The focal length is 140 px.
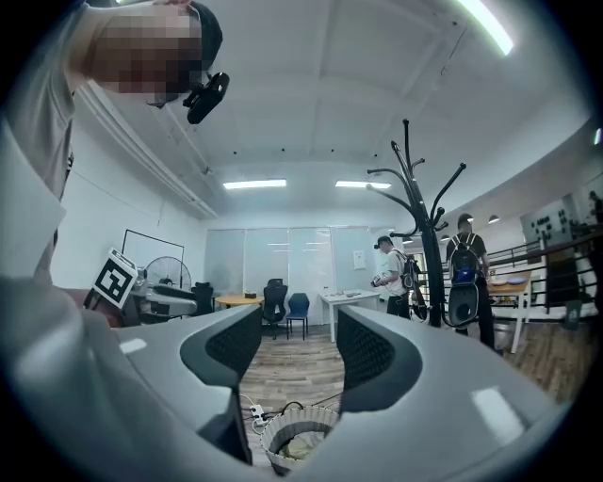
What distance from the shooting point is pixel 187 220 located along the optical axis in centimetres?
280.2

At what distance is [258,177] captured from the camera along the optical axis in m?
3.413

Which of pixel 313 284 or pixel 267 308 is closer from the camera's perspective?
pixel 267 308

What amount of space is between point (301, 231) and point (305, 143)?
1990 mm

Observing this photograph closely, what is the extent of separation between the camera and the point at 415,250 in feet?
16.499

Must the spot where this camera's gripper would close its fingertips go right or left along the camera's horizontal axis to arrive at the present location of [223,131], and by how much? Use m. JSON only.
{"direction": "left", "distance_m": 1.453}

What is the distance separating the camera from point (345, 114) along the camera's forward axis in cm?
200.0

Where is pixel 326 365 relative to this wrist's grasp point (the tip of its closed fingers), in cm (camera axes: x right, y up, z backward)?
(33.2, -156.6, -131.2)

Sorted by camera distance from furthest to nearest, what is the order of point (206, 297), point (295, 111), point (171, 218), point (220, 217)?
point (220, 217)
point (206, 297)
point (171, 218)
point (295, 111)

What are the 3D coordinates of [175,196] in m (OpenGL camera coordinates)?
(-2.674, 0.877, -2.419)

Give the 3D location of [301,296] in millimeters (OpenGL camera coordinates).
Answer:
(9, -1217, -2814)

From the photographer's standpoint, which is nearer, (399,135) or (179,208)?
(399,135)

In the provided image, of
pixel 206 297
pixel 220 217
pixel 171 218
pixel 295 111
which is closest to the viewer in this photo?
pixel 295 111

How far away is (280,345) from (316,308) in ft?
4.167

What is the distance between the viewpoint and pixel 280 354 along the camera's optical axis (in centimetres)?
173.9

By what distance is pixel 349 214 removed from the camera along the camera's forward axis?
371.3cm

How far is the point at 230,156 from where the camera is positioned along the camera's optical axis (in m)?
2.764

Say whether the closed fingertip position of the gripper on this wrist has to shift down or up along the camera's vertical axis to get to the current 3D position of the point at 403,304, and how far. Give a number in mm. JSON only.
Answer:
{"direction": "down", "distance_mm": 827}

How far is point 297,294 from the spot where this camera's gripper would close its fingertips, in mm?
2985

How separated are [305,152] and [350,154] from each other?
104.2cm

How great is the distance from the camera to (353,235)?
357.9 cm

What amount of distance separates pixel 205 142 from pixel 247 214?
6.307 ft

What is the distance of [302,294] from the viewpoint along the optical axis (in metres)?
2.852

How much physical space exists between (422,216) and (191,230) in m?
3.926

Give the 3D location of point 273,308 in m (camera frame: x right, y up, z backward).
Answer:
(-0.507, -1.344, -2.503)

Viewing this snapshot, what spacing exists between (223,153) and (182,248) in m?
2.165

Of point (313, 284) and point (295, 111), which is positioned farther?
point (313, 284)
